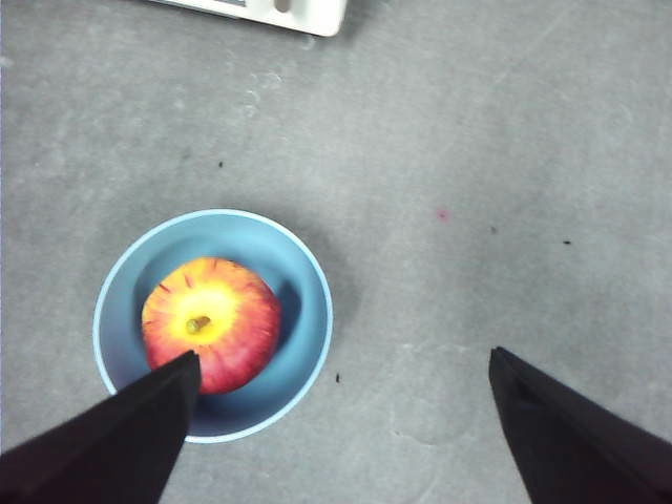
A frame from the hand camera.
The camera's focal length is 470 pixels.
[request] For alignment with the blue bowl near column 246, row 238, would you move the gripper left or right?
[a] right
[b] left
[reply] b
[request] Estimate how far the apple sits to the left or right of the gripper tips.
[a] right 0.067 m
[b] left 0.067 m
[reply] b
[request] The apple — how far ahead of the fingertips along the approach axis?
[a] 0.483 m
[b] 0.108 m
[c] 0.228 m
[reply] b
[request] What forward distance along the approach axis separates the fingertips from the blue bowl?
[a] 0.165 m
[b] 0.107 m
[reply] a
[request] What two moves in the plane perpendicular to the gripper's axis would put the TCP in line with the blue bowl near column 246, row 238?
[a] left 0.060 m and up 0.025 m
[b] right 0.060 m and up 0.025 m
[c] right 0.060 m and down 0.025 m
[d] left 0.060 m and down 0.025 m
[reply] d
